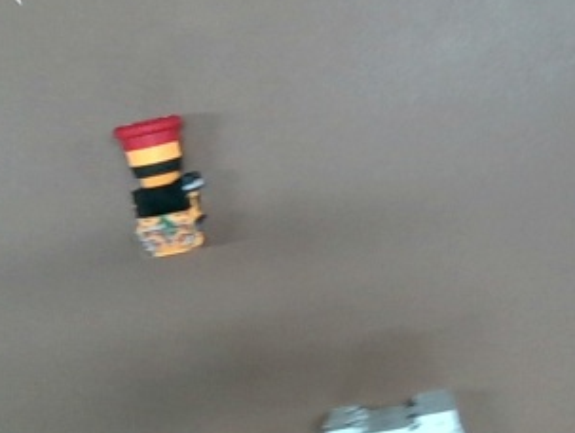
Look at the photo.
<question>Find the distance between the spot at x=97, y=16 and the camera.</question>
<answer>about 434 mm</answer>
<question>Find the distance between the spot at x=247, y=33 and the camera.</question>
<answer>about 425 mm</answer>
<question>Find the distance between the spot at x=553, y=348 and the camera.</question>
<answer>about 429 mm</answer>
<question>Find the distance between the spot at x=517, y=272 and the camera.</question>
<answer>about 426 mm</answer>
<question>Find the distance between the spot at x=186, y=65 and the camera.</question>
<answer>about 432 mm</answer>
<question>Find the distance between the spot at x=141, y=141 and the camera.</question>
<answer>about 412 mm</answer>
